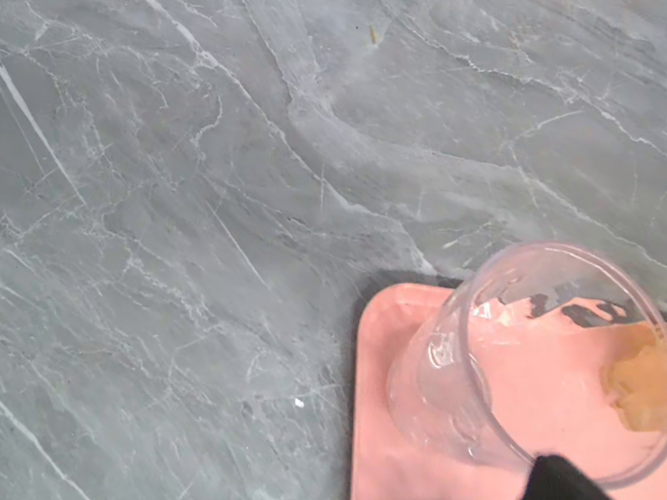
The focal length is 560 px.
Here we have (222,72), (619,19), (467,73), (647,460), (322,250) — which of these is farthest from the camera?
(619,19)

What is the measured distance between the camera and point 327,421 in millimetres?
341

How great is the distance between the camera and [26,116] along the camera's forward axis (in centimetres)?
35.6

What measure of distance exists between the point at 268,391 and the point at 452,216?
16.6 cm

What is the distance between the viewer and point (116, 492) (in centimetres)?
30.6

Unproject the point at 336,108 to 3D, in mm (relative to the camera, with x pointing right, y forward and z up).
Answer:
(0, 407, 98)

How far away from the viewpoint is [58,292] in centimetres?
32.8

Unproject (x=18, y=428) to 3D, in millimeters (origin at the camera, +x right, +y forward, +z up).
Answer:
(-173, 304, -91)

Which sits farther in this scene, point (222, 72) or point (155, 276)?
point (222, 72)

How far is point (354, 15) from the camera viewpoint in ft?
1.437

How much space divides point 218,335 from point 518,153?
25.0cm

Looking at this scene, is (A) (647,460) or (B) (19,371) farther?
(B) (19,371)

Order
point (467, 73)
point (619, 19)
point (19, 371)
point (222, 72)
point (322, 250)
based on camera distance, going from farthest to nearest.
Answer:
point (619, 19) → point (467, 73) → point (222, 72) → point (322, 250) → point (19, 371)

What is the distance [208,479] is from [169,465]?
0.074ft

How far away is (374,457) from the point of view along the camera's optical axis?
339mm

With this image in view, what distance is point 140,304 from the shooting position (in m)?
0.337

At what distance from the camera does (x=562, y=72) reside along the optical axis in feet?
1.508

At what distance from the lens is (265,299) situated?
13.91 inches

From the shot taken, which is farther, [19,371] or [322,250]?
[322,250]

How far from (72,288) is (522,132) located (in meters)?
0.333

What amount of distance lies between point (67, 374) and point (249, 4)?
0.928 feet

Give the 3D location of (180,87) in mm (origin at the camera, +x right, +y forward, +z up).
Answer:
(-112, 387, 111)

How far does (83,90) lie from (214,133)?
99 millimetres
